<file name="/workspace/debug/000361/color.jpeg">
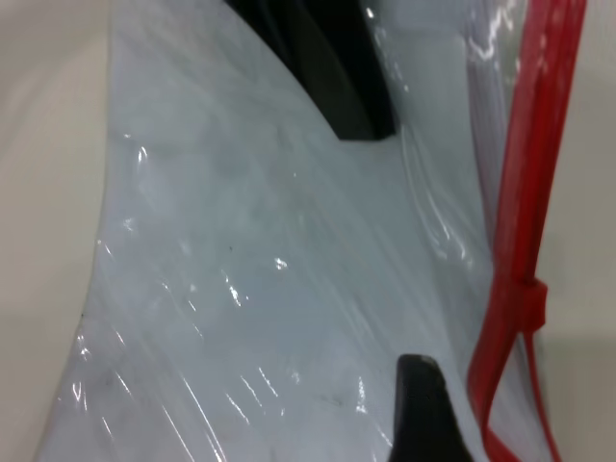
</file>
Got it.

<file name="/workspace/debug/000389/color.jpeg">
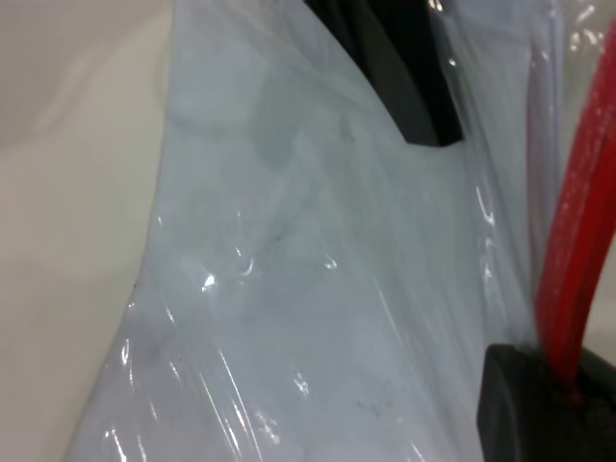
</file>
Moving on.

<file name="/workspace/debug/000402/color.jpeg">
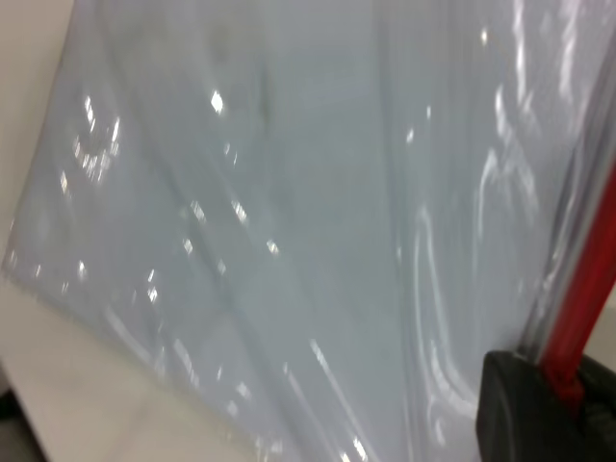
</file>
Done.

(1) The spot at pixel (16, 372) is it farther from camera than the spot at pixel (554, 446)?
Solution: Yes
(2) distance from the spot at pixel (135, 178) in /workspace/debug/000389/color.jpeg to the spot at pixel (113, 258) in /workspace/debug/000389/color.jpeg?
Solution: I'd say 4.3 cm.
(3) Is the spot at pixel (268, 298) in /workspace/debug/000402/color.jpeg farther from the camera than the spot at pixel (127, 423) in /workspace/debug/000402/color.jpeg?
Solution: No
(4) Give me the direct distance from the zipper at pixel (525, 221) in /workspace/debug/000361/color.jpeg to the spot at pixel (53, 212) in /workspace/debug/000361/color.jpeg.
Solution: About 23.9 cm, straight-line.
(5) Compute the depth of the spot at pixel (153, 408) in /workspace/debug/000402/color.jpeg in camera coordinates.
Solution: It's about 24.4 cm away.
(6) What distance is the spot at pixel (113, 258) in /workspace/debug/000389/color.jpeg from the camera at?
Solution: Close to 30.2 cm.
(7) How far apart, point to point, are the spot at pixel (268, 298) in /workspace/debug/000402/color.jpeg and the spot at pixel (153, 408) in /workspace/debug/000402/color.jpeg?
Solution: That's roughly 7.7 cm.
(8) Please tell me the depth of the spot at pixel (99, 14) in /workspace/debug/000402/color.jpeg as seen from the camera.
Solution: Its depth is about 24.9 cm.
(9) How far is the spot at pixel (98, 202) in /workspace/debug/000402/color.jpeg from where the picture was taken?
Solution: About 25.4 cm.
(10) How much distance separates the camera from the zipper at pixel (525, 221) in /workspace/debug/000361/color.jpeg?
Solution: Somewhere near 25.8 cm.
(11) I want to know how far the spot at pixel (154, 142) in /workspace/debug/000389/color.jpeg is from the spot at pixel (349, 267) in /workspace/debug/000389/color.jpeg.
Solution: Somewhere around 12.4 cm.
